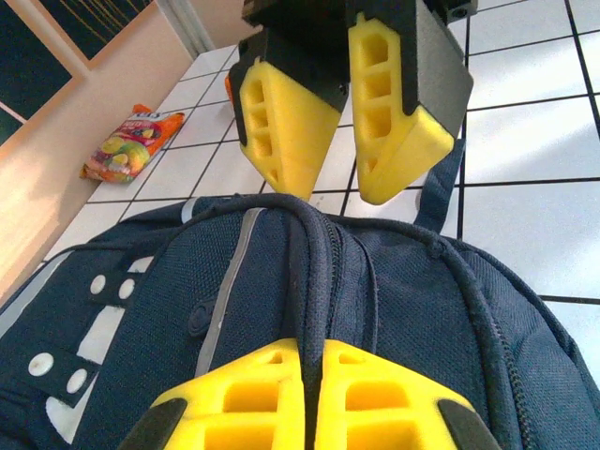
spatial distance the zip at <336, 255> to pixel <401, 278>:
2.3 centimetres
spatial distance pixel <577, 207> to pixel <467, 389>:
23.9 centimetres
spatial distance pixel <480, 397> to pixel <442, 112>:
9.2 centimetres
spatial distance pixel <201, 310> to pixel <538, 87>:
37.5 centimetres
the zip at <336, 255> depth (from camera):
10.6 centimetres
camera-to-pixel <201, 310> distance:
12.8 centimetres
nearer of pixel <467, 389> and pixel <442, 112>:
pixel <467, 389>
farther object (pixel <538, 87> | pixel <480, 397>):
pixel <538, 87>
